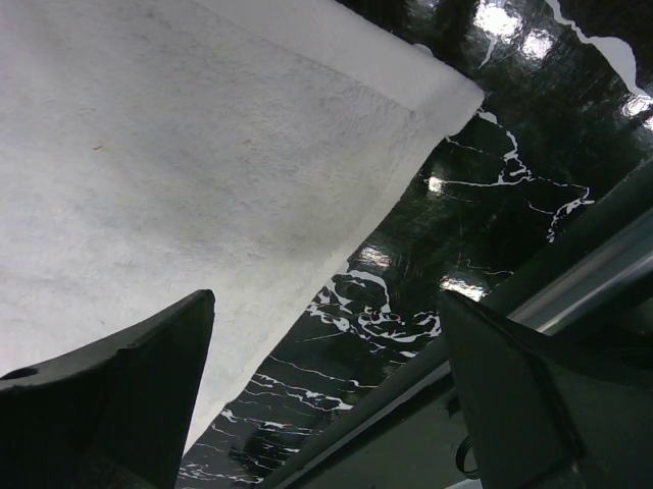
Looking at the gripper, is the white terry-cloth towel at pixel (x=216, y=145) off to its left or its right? left
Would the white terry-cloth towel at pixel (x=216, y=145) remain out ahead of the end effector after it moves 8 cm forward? No
